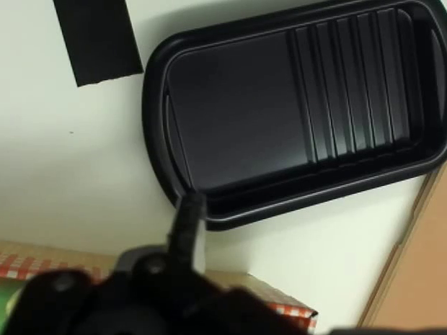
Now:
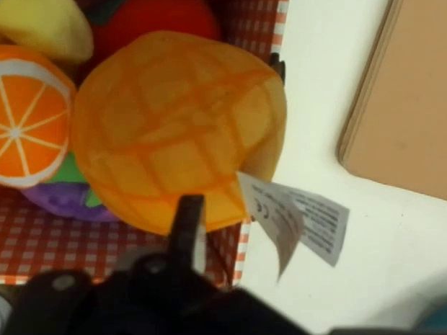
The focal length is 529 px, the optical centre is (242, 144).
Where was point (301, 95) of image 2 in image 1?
out of view
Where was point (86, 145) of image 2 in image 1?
out of view
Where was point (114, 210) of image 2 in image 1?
out of view
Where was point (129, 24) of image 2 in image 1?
out of view
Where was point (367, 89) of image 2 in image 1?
out of view
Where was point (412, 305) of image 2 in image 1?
out of view
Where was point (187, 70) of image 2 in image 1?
out of view
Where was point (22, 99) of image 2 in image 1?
out of view
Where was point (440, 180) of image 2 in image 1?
out of view
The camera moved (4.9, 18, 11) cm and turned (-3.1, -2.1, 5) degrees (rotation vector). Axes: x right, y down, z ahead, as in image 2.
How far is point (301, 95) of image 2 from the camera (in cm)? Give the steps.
Match in image 1: out of view, so can't triangulate
Estimated depth ≈ 37.5 cm
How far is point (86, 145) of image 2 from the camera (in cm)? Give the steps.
Match in image 1: out of view, so can't triangulate
Estimated depth ≈ 19.4 cm
